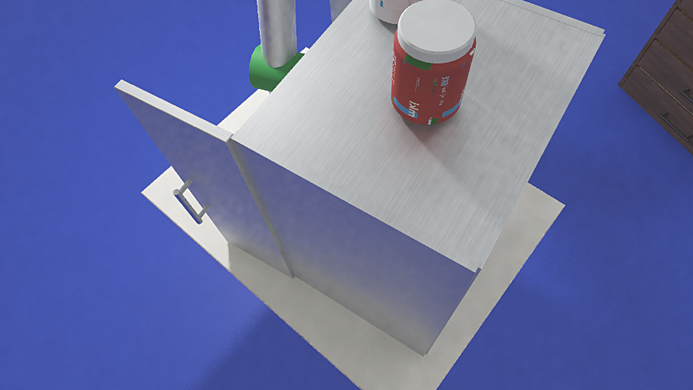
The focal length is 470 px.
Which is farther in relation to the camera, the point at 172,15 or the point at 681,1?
the point at 172,15

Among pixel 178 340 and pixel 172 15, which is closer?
pixel 178 340

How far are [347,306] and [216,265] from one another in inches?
36.23

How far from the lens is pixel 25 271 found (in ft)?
5.694

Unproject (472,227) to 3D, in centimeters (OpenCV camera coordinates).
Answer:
(12.5, 3.2, 46.3)

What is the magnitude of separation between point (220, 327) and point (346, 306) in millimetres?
834

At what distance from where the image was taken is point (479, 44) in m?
0.574

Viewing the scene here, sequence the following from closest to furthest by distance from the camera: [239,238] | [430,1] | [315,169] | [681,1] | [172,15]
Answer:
[430,1] < [315,169] < [239,238] < [681,1] < [172,15]

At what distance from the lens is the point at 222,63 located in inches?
85.22

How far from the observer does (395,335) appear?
0.880m

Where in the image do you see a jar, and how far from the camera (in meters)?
(431, 60), 0.433 meters

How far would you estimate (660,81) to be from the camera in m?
1.792

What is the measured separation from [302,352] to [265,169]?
1.149 meters

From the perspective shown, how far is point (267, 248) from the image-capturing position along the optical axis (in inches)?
33.71

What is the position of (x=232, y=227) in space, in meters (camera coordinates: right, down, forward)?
(-0.213, 0.061, 0.875)

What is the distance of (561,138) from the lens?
1.886 meters

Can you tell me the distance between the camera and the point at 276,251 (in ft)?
2.773

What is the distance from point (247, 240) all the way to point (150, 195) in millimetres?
336
